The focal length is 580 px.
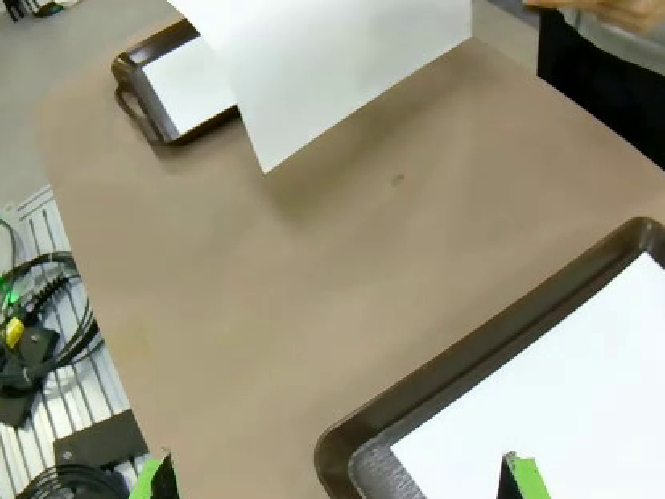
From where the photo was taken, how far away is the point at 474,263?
54.4 cm

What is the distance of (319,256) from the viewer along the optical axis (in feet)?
1.91

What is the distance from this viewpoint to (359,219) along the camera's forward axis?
23.62 inches

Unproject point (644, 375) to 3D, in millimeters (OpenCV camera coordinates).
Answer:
(266, 103, 437)

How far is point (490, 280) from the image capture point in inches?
20.84

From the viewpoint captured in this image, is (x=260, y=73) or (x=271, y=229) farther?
(x=271, y=229)

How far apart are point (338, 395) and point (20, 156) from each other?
236.8 cm

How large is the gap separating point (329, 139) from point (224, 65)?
0.788 ft

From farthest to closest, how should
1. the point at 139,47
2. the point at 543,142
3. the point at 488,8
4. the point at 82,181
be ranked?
1. the point at 488,8
2. the point at 139,47
3. the point at 82,181
4. the point at 543,142

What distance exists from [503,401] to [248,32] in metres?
0.37

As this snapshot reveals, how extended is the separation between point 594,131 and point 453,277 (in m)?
0.26

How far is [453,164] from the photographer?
0.62 meters

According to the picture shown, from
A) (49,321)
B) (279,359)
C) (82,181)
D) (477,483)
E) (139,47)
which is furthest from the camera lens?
(139,47)

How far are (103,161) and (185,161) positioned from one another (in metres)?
0.14

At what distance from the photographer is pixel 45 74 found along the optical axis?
271.6cm

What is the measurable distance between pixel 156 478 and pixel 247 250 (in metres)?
0.49

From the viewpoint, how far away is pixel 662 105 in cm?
69.8

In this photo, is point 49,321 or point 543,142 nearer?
point 543,142

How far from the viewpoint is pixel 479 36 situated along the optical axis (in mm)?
2162

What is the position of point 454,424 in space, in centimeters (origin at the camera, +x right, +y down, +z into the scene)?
(10.0, 14.0, 44.9)

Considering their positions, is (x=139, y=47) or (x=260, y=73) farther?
(x=139, y=47)

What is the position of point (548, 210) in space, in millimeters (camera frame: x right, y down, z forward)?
(218, -43, 562)

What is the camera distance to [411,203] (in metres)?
0.60
